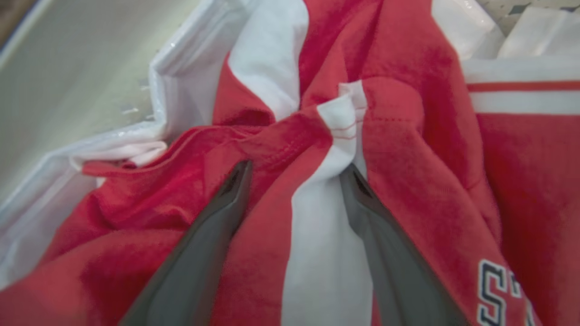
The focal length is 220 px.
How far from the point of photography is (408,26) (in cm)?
8.2

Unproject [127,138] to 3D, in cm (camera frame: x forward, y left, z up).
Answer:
(7.6, 5.7, 0.6)

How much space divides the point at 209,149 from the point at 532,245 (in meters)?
0.13

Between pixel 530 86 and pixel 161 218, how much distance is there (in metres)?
0.15

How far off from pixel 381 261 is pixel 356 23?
87 millimetres

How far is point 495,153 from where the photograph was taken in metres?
0.08

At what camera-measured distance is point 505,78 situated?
0.08 m

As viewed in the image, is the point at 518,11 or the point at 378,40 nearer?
the point at 378,40

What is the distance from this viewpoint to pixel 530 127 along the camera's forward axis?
0.07 metres

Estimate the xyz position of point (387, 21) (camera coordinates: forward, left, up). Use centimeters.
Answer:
(8.4, -3.8, 5.2)

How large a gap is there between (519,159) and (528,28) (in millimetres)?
76

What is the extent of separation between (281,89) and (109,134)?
6.4 centimetres

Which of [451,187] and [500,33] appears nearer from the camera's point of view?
[451,187]

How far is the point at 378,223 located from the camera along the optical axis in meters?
0.07

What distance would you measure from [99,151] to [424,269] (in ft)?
0.36

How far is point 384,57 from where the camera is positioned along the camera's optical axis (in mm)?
84

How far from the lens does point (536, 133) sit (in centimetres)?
7.3

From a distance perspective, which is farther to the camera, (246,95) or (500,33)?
(500,33)

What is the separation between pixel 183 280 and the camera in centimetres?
5.6

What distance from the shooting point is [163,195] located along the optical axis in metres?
0.09

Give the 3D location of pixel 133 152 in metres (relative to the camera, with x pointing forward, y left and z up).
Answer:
(0.081, 0.059, 0.001)
